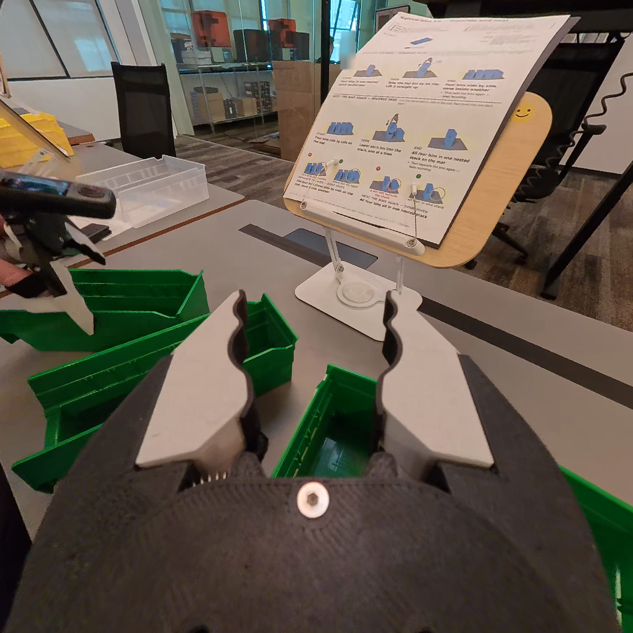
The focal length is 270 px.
Tell me the distance from the viewpoint to the black chair @ (143, 109).

roughly 136 cm

What's the distance to the grey table @ (239, 239) from the camera position?

roughly 71 cm

What's the depth of the instruction sheet @ (411, 137) in this frame?

roughly 39 cm

Say which is more distant from the camera: point (368, 37) or point (433, 172).

point (368, 37)

Give the 3D distance separating the instruction sheet @ (411, 137) and the black chair @ (143, 109).

roughly 162 cm

